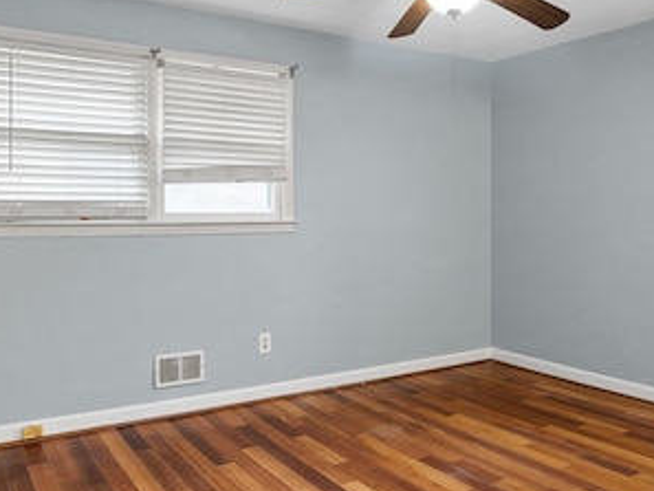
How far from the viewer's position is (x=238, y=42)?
13.8ft

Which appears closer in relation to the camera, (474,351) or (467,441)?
(467,441)

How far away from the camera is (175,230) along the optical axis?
13.2ft

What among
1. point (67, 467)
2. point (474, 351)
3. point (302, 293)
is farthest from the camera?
point (474, 351)

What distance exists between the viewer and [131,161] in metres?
3.87

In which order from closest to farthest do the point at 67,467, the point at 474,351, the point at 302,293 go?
the point at 67,467 → the point at 302,293 → the point at 474,351

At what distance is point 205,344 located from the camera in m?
4.16

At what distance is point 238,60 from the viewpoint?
4.20 meters

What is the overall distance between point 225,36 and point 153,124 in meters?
0.78

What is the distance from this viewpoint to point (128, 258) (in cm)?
389

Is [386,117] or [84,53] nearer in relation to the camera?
[84,53]

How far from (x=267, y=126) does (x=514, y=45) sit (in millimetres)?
1995

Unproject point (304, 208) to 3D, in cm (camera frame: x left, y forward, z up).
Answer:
(15, 452, 27)

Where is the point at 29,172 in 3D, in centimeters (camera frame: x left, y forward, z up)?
(162, 358, 40)

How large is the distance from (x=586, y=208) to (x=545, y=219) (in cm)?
37

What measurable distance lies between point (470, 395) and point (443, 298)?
3.11 ft

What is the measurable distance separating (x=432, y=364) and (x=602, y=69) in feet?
8.28

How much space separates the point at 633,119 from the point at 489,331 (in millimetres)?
2058

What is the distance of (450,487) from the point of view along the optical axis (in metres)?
3.00

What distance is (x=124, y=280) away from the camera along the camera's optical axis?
3.88m

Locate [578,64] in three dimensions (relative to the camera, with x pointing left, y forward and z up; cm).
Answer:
(-183, 466, 132)

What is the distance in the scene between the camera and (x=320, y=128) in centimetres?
456

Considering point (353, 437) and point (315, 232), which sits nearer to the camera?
point (353, 437)
